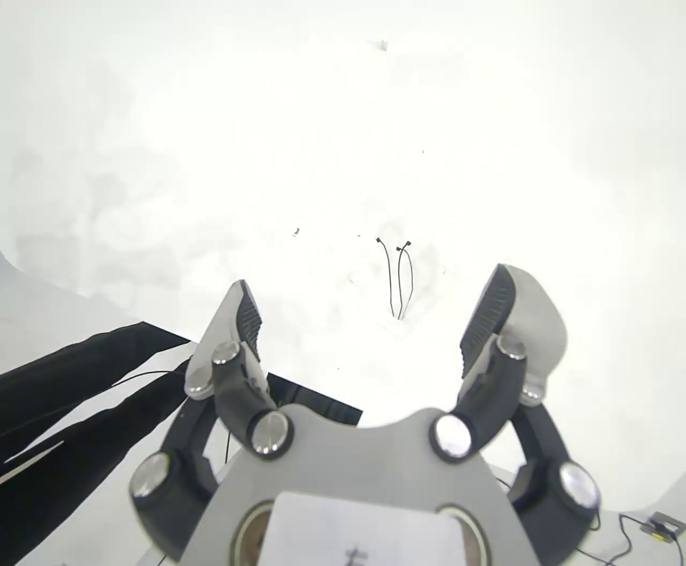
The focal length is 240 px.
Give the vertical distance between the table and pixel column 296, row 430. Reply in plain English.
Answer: It's 227mm up.
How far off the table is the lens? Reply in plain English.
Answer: The camera is at 271mm.
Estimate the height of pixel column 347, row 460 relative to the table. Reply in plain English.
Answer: It's 230mm up.
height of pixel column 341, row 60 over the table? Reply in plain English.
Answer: It's 0mm up.
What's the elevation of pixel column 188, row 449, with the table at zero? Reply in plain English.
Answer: Its height is 227mm.
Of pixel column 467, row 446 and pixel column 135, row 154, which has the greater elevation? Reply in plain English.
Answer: Pixel column 467, row 446 is higher.
